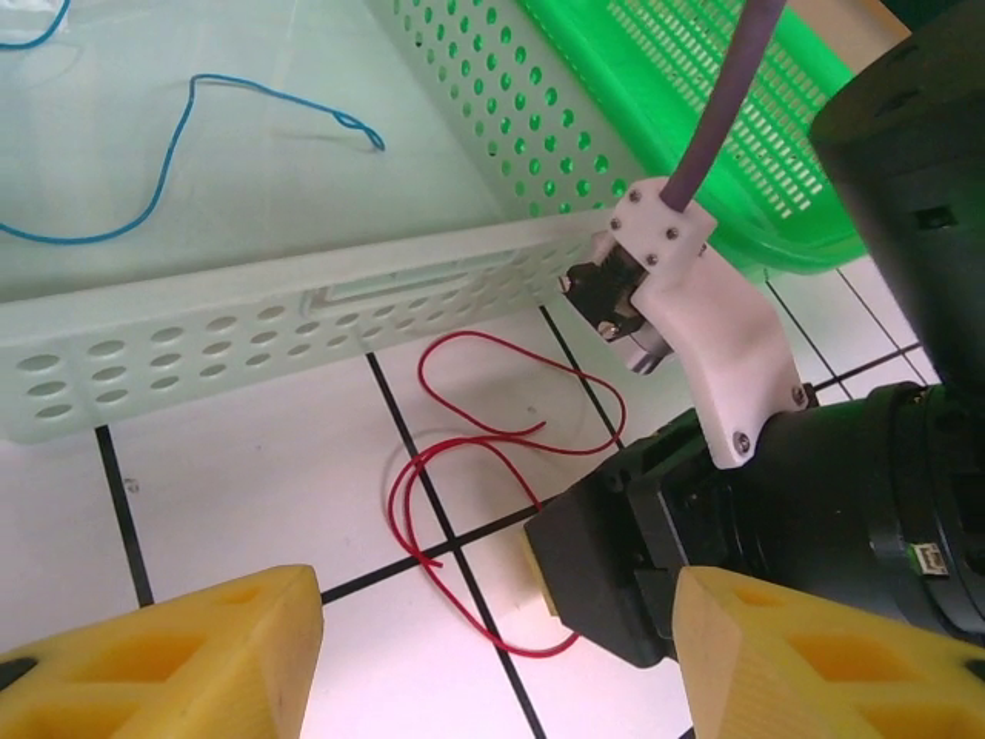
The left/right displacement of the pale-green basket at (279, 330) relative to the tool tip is 0.070 meters to the left.
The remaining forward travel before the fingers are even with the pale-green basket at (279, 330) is 0.112 meters.
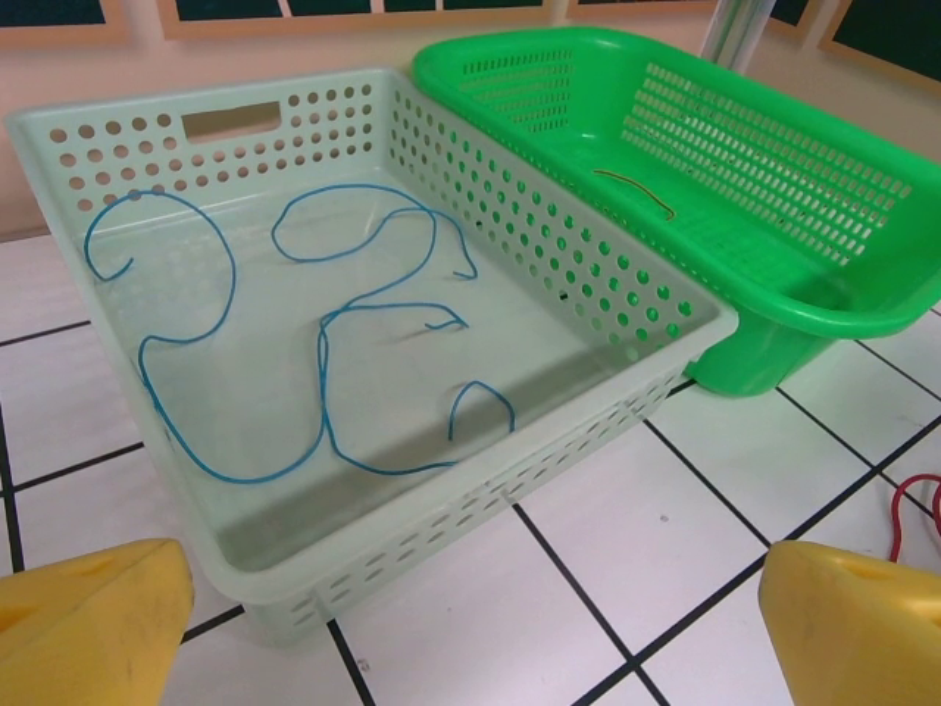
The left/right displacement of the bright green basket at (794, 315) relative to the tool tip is 0.145 meters to the right.
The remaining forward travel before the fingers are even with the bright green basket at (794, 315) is 0.174 meters.
